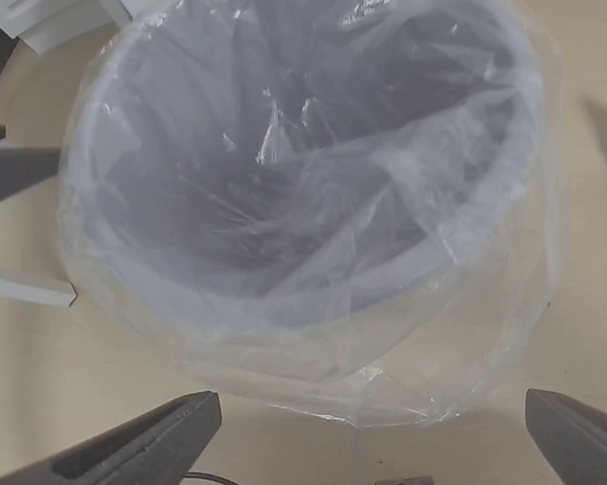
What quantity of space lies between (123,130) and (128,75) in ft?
0.113

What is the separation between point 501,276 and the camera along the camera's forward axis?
0.304m

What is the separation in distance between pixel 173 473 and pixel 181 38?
0.733 ft

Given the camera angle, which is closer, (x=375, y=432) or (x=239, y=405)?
(x=375, y=432)

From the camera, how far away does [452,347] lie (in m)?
0.302

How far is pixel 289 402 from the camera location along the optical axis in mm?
330

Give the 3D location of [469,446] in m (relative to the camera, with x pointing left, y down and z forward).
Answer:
(-0.156, 0.205, 0.272)

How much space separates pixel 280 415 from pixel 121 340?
0.749 feet

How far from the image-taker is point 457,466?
270mm

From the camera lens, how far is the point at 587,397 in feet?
0.811

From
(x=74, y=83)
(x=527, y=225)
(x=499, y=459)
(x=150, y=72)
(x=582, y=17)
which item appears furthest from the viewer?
(x=74, y=83)

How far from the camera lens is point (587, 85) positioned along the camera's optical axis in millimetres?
324

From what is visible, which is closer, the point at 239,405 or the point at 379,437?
the point at 379,437

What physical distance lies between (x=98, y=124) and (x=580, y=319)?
0.437 m

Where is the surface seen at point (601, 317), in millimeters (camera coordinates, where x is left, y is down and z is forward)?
(-312, 84, 262)

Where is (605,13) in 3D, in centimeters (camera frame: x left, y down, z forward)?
(-48.7, -39.1, 33.9)

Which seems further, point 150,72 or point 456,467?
point 456,467

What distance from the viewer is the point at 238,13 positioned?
190 millimetres

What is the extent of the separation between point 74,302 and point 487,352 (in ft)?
1.747

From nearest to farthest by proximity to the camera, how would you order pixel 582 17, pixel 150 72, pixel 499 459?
pixel 150 72 → pixel 499 459 → pixel 582 17

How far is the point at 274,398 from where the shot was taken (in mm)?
335

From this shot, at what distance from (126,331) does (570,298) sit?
1.721 feet

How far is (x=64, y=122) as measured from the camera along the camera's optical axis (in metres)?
0.555
